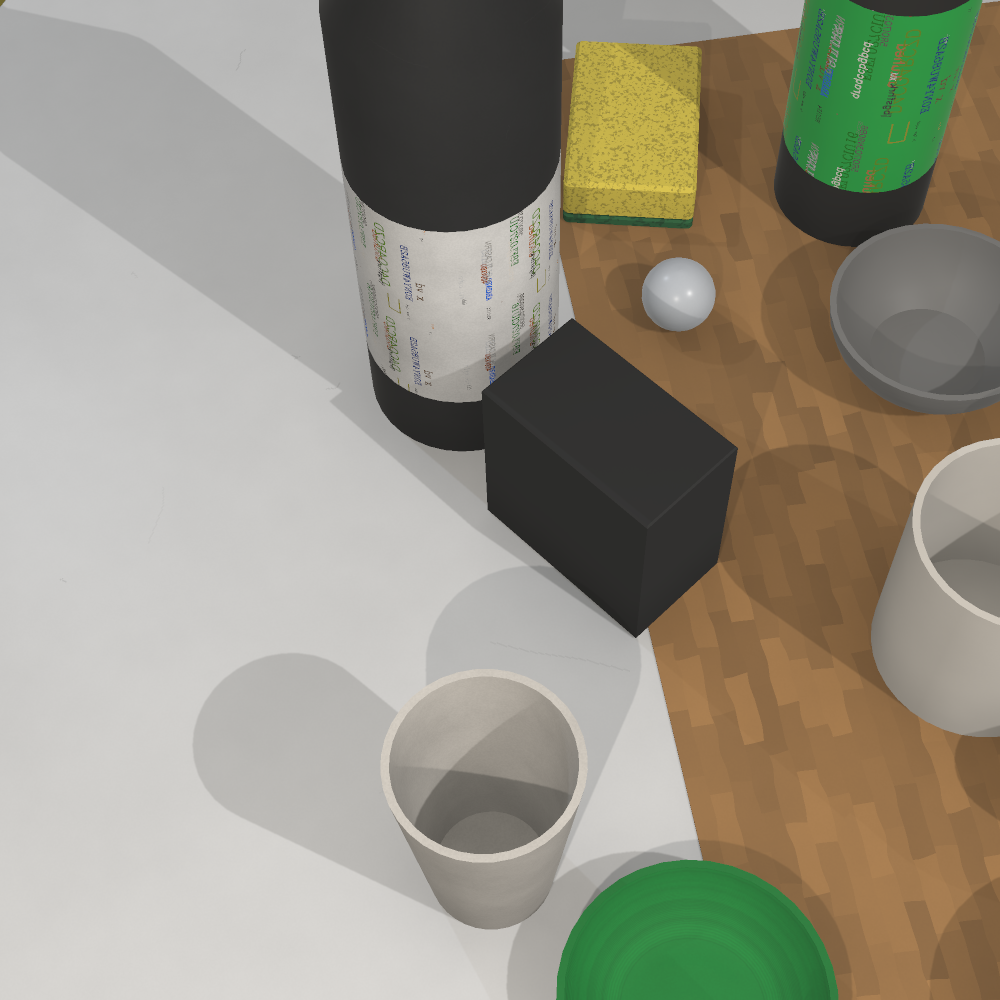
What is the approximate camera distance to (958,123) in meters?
0.889

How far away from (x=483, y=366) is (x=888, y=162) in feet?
0.726

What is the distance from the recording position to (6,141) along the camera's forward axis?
89.7 centimetres

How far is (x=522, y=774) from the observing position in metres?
0.662

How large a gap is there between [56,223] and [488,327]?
277 millimetres

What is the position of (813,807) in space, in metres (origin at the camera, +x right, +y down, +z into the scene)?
(0.128, 0.125, 0.697)

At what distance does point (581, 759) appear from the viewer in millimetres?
594

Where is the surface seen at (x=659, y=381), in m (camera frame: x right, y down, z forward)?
(0.075, -0.056, 0.808)

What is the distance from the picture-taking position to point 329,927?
2.216ft

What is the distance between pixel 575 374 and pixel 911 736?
0.206 m

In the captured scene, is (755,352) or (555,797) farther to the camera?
(755,352)

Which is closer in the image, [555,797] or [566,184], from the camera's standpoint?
[555,797]

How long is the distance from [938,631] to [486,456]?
0.202m

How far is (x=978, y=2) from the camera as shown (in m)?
0.735

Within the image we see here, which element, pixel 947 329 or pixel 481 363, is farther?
pixel 947 329

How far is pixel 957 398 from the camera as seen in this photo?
2.470 ft

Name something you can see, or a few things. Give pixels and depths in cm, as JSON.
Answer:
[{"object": "sponge", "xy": [633, 135], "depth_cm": 85.0}, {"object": "box", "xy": [605, 475], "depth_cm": 67.0}]

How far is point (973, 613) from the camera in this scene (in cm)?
63.3
